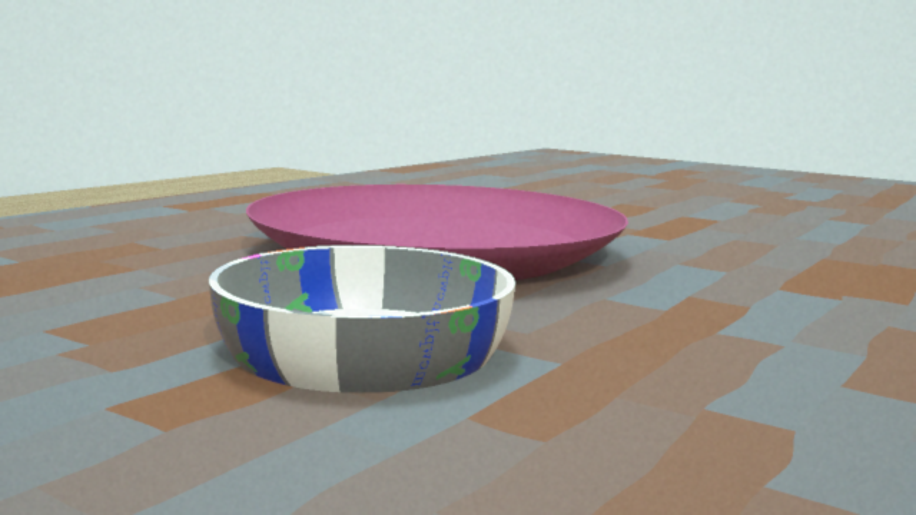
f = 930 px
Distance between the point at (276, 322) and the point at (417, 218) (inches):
11.7
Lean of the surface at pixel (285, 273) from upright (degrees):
9
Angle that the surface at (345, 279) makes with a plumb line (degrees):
15
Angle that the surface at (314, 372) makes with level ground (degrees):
67
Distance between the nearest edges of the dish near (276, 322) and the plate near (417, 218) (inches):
0.7
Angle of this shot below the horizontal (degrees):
12
